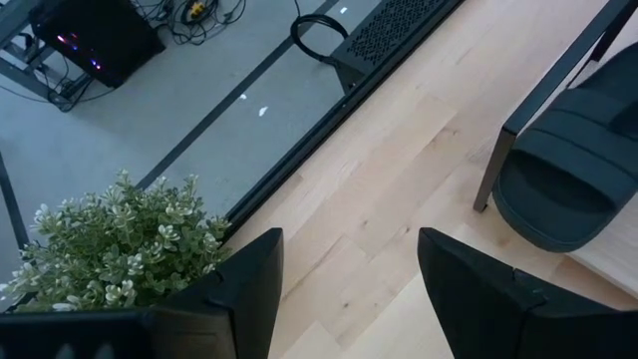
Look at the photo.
Q1. Which of point <439, 35> and point <289, 121> is the camera farther from?
(A) point <439, 35>
(B) point <289, 121>
A1. (B) point <289, 121>

Q2. Point <495, 23> is how far from the camera?
(A) 738 mm
(B) 451 mm
A2. (B) 451 mm

Q3. Point <9, 125> vs point <244, 335>, which is nearer the lens?
(A) point <9, 125>
(B) point <244, 335>
A3. (B) point <244, 335>

Q4. Next, the distance between point <9, 125> and point <439, 35>.
(A) 3089 mm
(B) 1926 mm
(C) 4954 mm
A4. (A) 3089 mm

